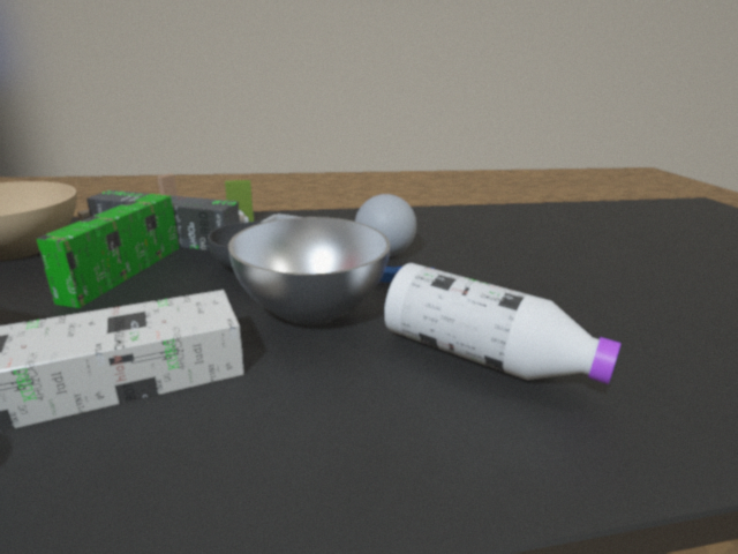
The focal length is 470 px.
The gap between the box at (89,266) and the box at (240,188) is 0.11 meters.
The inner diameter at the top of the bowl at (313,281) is 0.14 meters.
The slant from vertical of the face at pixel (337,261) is 35 degrees.
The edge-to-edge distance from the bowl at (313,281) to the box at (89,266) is 0.14 meters.
